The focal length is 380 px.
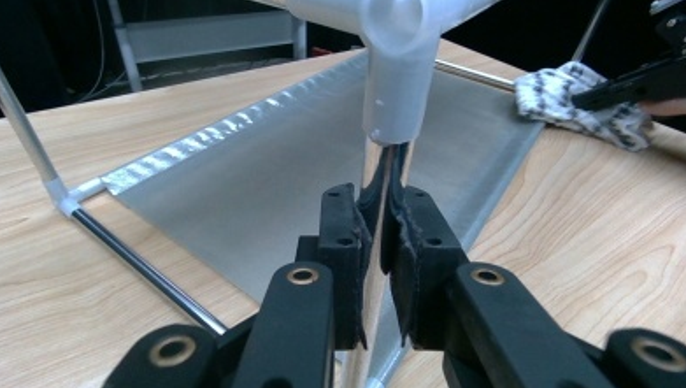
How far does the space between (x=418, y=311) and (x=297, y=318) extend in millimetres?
30

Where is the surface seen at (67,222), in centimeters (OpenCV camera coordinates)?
(-20.0, 2.0, 26.9)

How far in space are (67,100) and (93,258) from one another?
4.337ft

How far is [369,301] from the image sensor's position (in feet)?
0.338

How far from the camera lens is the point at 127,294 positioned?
228 millimetres

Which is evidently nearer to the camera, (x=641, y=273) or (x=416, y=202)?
(x=416, y=202)

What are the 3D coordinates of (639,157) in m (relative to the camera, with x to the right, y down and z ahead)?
(0.311, -0.039, 0.403)

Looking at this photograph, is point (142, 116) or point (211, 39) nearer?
point (142, 116)

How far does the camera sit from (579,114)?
42.8 centimetres

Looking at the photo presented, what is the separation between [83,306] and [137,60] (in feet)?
5.017

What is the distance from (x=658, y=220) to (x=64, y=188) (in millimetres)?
479

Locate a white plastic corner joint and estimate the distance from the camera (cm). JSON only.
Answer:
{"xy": [397, 37], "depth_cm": 7.0}

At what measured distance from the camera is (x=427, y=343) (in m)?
0.081

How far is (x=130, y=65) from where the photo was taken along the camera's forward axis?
54.71 inches

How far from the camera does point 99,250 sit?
0.252 metres

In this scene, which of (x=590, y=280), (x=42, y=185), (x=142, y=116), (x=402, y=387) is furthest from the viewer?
(x=142, y=116)

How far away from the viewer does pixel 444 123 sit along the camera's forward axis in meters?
0.423

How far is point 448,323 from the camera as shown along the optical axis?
3.07 inches
